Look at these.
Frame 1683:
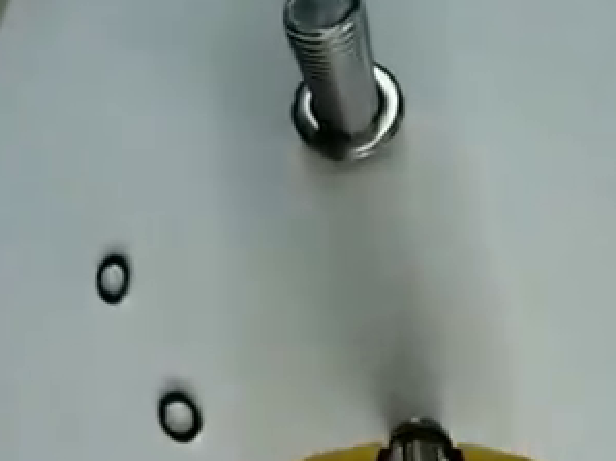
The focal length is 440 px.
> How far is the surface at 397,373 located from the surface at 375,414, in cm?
1.5cm
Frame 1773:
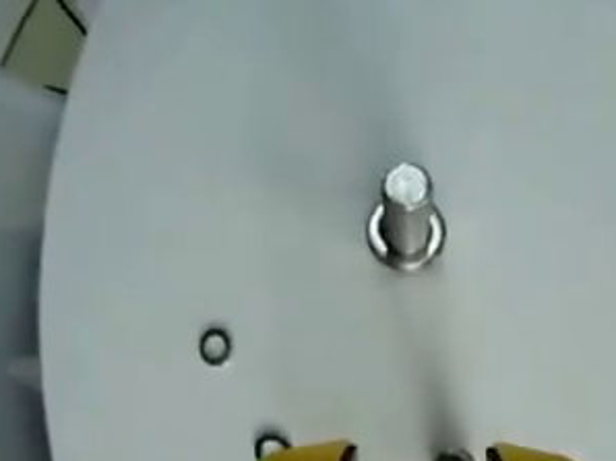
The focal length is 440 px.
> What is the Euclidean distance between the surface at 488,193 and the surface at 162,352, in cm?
18.7cm
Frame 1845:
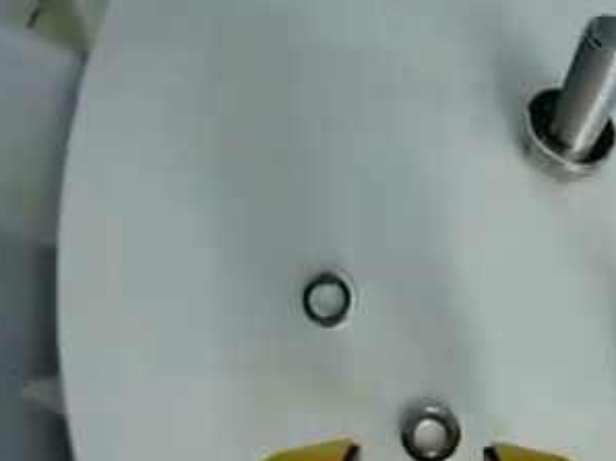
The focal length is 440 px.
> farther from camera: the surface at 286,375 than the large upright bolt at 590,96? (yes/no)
yes
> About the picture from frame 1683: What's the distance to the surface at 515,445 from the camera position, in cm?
11.6cm
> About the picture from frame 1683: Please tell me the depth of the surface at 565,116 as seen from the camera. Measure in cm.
13.5cm
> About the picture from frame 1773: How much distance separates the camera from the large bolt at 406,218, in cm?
15.5cm
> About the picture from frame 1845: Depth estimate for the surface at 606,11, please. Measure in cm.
17.1cm
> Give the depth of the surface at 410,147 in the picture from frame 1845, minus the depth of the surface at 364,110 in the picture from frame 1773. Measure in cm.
-7.4cm
